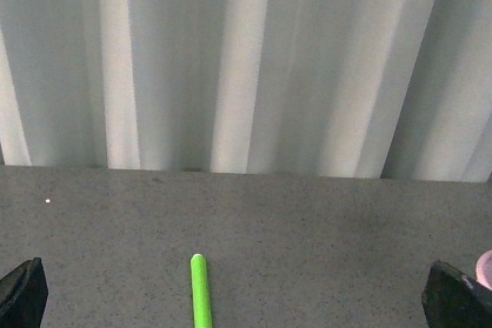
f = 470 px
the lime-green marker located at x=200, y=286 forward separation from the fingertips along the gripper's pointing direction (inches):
10.5
